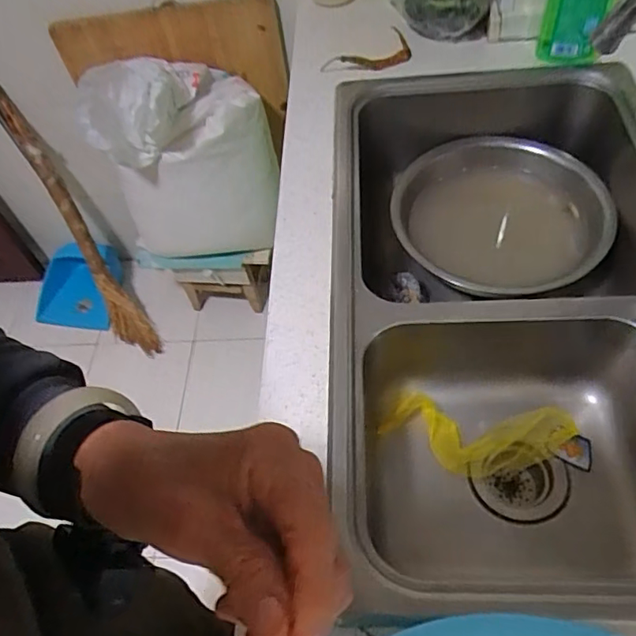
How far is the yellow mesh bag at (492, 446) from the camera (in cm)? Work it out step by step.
Edge pixels: (382, 414), (575, 436)
Actual span: about 23.6 cm
Span in the image = sqrt((575 - 382)^2 + (436 - 414)^2) = 194 px
Focal length: about 550 px
Depth = focal length * actual span / span in the image = 550 * 23.6 / 194 = 66.9 cm
